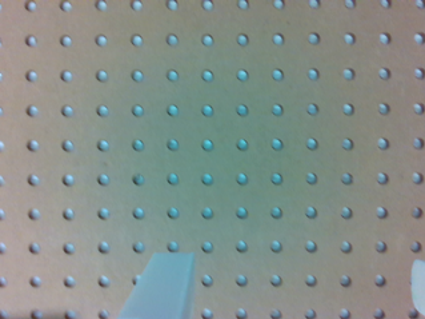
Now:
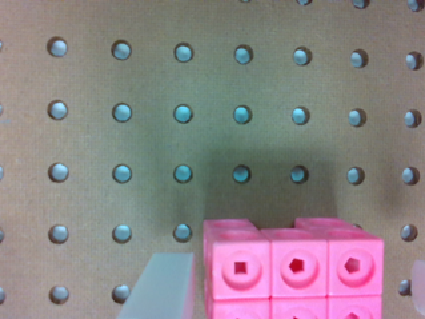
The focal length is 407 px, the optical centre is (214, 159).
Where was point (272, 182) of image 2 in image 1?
out of view
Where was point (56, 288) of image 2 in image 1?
out of view
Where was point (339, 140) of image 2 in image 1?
out of view
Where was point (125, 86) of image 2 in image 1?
[349, 302]
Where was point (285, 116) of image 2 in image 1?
out of view
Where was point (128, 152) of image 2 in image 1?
out of view
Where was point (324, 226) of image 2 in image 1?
out of view
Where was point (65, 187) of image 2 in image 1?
out of view
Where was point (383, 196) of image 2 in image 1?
out of view
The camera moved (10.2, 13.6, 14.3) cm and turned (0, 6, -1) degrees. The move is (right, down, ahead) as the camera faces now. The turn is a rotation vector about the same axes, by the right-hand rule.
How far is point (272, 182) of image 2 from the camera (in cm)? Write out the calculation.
Same point in image 1: out of view, so can't triangulate
Depth ~ 17.8 cm
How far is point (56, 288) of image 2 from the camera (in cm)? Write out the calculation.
Same point in image 1: out of view, so can't triangulate
Depth ~ 17.2 cm
